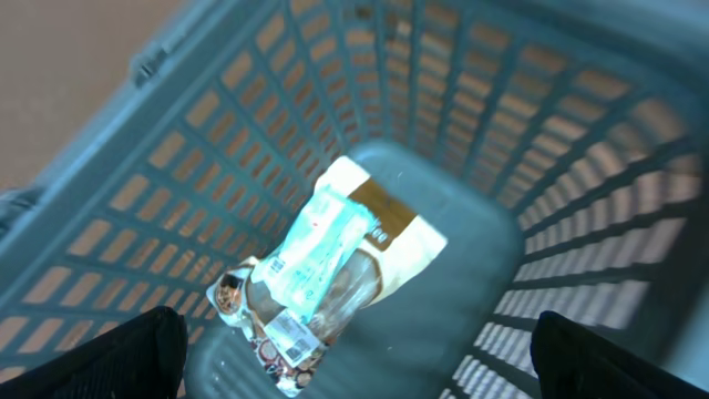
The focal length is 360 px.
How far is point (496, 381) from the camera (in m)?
0.244
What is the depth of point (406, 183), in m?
0.413
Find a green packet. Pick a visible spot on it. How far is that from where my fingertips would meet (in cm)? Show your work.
Where the fingertips would meet: pixel (351, 327), depth ~ 9.5 cm
Green packet: pixel (299, 269), depth ~ 34.1 cm
Ahead = object depth - fingertip depth = 34.1 - 9.5 = 24.6 cm
Right of the fingertips ~ -5.2 cm
Down from the fingertips ~ 3.2 cm
Total distance = sqrt(ahead**2 + right**2 + down**2) = sqrt(24.6**2 + (-5.2)**2 + 3.2**2) = 25.3 cm
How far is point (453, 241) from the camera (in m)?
0.386
